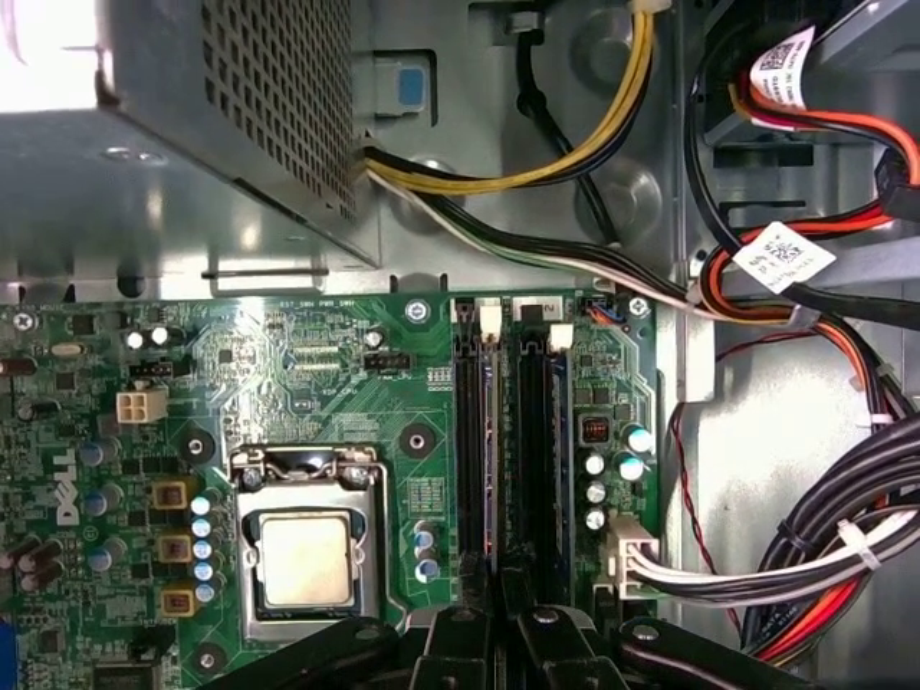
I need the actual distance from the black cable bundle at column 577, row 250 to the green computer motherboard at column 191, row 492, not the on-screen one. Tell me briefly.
Around 15.0 centimeters.

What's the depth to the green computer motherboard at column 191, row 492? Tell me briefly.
It's roughly 18.8 centimeters from the lens.

